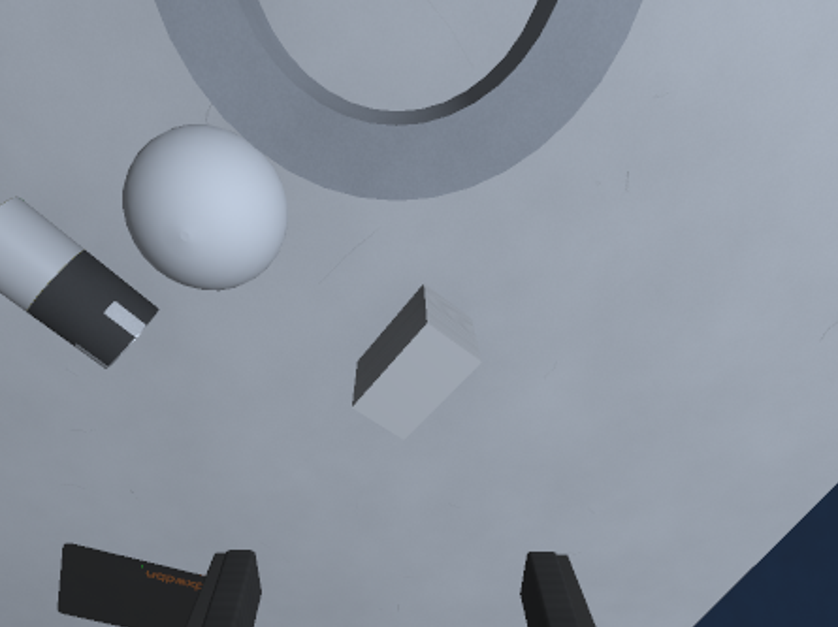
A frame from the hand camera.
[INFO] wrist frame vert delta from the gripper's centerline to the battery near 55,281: Up: 6 centimeters.
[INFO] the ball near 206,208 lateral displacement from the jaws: Left: 4 centimeters.
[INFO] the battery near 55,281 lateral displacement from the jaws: Left: 10 centimeters.
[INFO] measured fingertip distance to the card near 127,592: 19 centimeters.
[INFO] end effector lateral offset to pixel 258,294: Left: 4 centimeters.
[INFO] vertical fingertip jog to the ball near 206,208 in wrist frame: Up: 9 centimeters.
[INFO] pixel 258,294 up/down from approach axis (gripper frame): Up: 5 centimeters.
